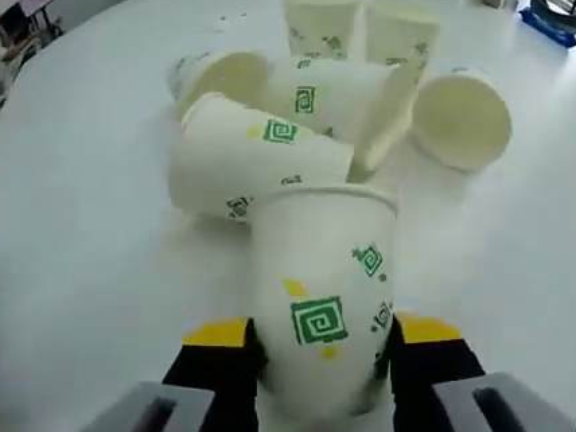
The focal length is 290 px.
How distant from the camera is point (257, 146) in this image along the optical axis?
0.416 feet

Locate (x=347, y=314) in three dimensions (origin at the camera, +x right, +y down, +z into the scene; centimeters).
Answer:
(1.9, 3.2, 8.8)

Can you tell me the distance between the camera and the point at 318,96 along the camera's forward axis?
0.157 meters

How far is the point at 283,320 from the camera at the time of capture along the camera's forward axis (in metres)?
0.093

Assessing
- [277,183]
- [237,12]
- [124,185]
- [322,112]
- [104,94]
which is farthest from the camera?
[237,12]

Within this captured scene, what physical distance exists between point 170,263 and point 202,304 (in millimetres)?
35

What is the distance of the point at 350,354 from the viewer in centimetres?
8.4

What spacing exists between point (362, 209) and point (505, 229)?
0.463 feet

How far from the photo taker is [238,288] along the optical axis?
0.159 meters

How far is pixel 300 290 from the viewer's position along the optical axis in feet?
0.304

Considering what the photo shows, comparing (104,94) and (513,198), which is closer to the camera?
(513,198)

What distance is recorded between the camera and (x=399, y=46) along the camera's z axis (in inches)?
7.24

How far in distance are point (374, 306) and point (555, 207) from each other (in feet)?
0.675

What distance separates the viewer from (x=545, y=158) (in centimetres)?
18.5

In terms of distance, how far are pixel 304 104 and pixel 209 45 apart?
0.238m

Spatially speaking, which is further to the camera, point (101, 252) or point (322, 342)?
point (101, 252)

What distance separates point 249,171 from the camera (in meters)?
0.128

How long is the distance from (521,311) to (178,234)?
9.02 inches

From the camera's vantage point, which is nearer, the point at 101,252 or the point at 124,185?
the point at 101,252

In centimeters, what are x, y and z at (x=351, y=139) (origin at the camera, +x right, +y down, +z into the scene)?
(3.5, -4.3, 15.2)

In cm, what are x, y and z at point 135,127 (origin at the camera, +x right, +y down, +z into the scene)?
(-15.0, -8.0, 23.7)

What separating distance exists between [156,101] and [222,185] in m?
0.190

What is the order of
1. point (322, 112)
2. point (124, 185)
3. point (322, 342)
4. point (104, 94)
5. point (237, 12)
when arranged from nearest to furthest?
point (322, 342) < point (322, 112) < point (124, 185) < point (104, 94) < point (237, 12)
